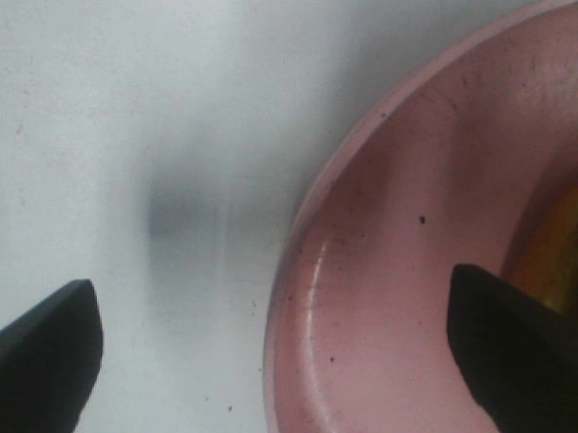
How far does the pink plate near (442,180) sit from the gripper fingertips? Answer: 3 in
